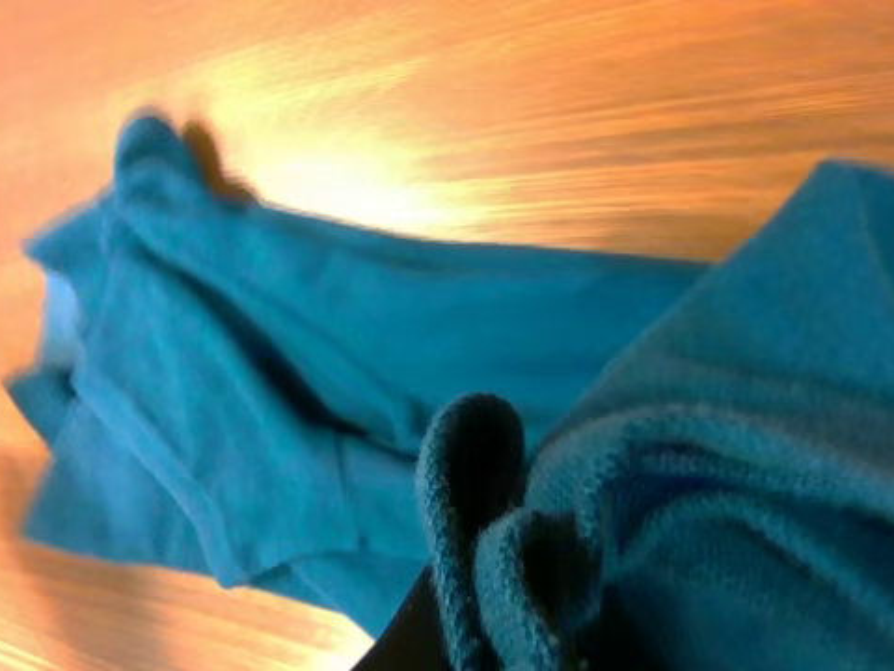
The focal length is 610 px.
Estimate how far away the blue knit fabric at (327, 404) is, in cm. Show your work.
Actual span ~ 18.7 cm
Edges: (277, 590), (374, 232)
Span in the image = sqrt((374 - 277)**2 + (590 - 232)**2) = 371 px
Distance = focal length * actual span / span in the image = 610 * 18.7 / 371 = 30.7 cm
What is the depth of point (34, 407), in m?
0.40
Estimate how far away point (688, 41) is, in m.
0.24
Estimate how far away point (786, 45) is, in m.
0.23
